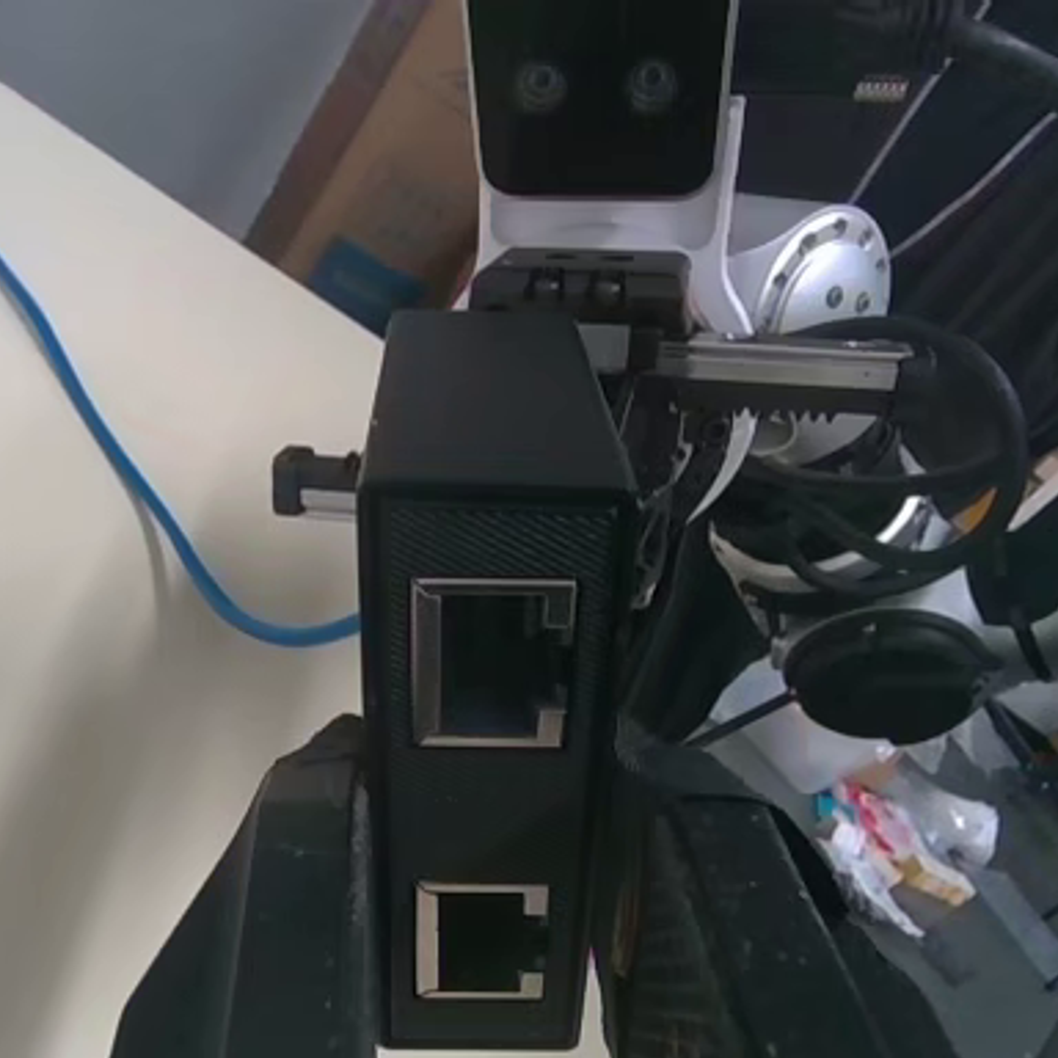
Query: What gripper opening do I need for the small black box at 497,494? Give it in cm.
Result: Close to 1.9 cm.
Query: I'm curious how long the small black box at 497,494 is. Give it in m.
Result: around 0.071 m
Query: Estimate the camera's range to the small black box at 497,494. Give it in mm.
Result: Roughly 79 mm.
